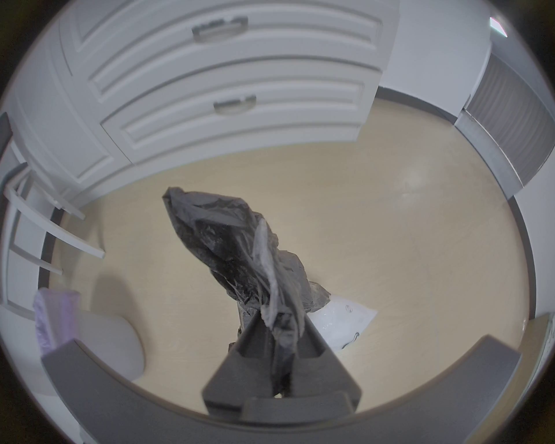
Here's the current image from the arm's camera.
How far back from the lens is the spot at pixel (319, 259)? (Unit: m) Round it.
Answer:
0.31
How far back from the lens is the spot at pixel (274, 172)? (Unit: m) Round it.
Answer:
0.42
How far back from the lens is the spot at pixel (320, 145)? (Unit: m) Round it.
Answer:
0.47
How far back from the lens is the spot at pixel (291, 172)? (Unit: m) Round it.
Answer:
0.41
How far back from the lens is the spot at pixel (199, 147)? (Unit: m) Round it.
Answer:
0.41
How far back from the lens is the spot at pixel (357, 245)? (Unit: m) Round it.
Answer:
0.32
